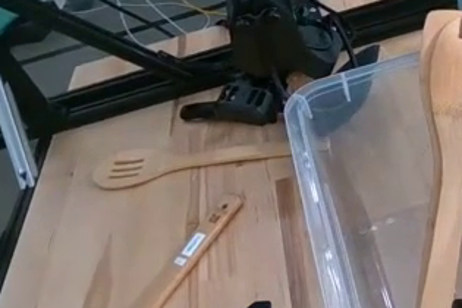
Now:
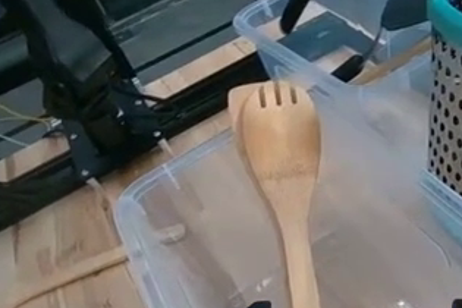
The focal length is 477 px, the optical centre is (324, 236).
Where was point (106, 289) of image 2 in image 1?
[244, 181]
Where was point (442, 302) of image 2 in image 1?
out of view
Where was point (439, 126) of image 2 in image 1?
out of view
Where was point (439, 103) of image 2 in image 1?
out of view
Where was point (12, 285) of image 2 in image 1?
[164, 154]
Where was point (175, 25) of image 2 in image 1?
out of view
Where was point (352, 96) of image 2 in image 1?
out of view
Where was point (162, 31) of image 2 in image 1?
out of view
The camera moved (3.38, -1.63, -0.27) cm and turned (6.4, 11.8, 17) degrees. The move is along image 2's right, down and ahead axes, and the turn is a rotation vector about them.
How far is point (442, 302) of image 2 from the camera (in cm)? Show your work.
In image 1: out of view, so can't triangulate
Depth by eye ≈ 41.0 cm
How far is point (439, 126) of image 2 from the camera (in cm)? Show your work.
In image 1: out of view, so can't triangulate
Depth by eye ≈ 38.4 cm
